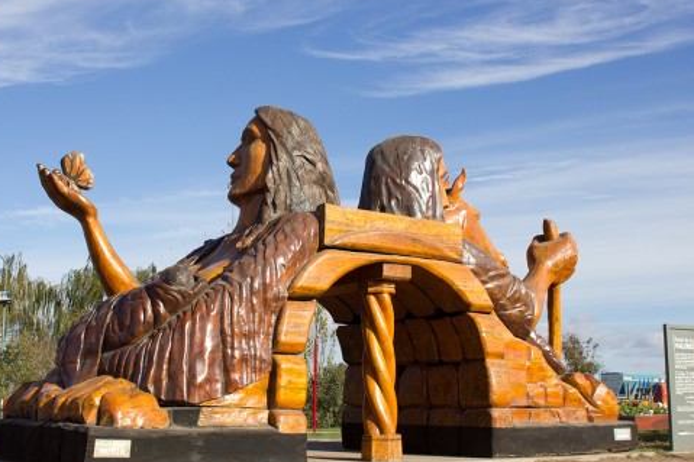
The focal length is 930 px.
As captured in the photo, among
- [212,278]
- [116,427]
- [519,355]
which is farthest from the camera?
[519,355]

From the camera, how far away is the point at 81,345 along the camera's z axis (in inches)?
340

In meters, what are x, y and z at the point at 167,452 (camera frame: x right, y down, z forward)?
(-1.49, 1.84, 7.65)

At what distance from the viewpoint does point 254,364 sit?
8425mm

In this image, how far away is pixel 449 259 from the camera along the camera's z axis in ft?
32.6

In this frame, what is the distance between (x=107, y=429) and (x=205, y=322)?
1.36 meters

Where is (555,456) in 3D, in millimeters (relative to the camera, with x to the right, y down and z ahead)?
(2262, 2456, 10232)

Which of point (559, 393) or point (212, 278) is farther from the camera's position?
point (559, 393)

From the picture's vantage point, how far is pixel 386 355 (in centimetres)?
932

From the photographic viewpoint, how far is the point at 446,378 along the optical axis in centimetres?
1050

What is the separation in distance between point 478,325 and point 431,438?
5.15 feet

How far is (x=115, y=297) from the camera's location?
8814 millimetres

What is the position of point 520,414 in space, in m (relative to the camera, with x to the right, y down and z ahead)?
(1.88, 1.99, 10.19)

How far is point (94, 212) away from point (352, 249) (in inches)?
105

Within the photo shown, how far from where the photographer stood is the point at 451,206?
11262 mm

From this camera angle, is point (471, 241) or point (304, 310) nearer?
point (304, 310)

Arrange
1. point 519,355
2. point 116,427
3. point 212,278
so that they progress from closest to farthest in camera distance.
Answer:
point 116,427
point 212,278
point 519,355

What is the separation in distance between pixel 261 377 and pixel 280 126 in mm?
2694

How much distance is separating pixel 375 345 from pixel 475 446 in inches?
68.6

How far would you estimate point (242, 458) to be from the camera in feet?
26.5

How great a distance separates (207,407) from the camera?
812cm

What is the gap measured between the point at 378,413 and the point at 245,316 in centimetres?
183

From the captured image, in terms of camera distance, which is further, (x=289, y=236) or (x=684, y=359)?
(x=684, y=359)
